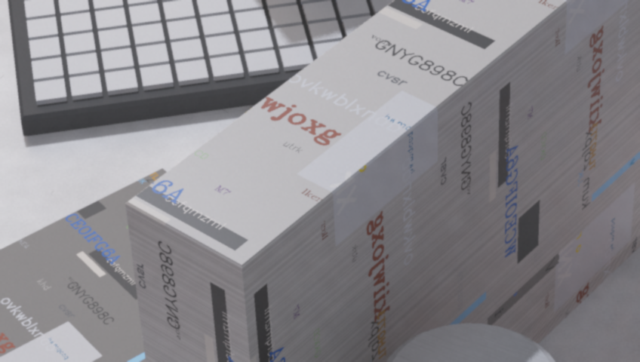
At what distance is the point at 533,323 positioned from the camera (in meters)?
1.01

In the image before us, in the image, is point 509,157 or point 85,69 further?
point 85,69

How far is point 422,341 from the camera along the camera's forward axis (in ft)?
2.86

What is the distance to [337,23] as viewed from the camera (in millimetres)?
1193

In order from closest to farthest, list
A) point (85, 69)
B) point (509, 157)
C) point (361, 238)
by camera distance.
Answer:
point (361, 238) → point (509, 157) → point (85, 69)

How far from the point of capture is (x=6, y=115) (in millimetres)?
1170

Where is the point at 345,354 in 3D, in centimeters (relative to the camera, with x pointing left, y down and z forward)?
(-1.0, 7.0, 87.8)

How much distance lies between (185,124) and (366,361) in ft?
0.98

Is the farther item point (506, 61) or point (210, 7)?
point (210, 7)

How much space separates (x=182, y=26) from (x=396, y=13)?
1.025 ft

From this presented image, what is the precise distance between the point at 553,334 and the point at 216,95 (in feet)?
0.79

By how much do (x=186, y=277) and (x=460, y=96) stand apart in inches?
5.34

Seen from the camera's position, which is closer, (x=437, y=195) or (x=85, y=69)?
(x=437, y=195)

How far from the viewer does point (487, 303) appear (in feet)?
3.15

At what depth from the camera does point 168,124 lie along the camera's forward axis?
1.16 m

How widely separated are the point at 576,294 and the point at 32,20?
35.9 centimetres

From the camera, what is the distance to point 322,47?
1.18 metres

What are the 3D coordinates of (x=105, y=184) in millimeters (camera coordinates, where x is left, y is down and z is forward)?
(111, 2, 1124)

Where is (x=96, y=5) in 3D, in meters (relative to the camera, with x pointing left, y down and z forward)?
(0.124, -0.098, 1.215)

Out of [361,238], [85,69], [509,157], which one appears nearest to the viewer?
[361,238]

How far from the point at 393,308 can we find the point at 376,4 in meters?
0.34

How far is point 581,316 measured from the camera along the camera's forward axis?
40.79 inches

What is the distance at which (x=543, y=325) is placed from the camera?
1019mm
